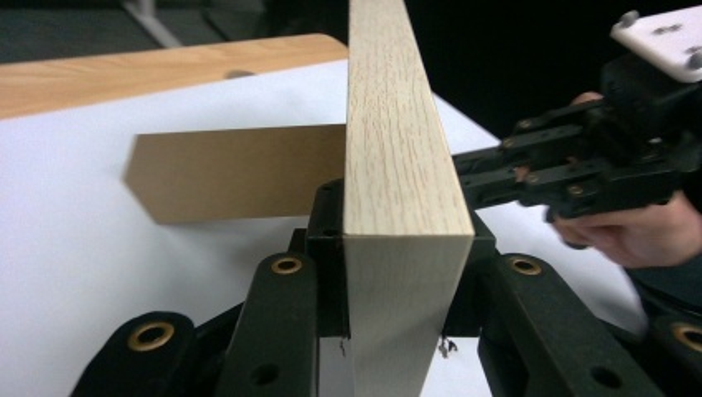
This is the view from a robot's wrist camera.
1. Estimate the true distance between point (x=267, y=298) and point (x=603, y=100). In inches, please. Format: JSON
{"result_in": 9.6}
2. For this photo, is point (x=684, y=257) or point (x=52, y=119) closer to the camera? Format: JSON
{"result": "point (x=684, y=257)"}
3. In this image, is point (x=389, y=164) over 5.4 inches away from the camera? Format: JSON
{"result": false}
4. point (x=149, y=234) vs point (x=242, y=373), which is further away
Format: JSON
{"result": "point (x=149, y=234)"}
